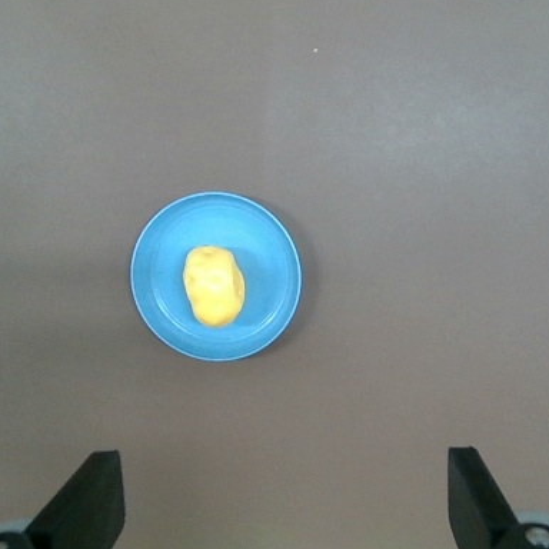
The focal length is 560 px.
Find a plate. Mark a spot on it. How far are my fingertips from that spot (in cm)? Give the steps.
Where the fingertips would meet: pixel (285, 458), depth ≈ 16.4 cm
Plate: pixel (225, 219), depth ≈ 64.9 cm
Forward = object depth - fingertip depth = 64.9 - 16.4 = 48.5 cm
Right of the fingertips ≈ -10.3 cm
Down from the fingertips ≈ -10.3 cm
Distance = sqrt(forward^2 + right^2 + down^2) = sqrt(48.5^2 + (-10.3)^2 + (-10.3)^2) = 50.6 cm
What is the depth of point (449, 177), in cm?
64.2
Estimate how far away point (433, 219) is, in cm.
64.9
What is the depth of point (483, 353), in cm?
66.9
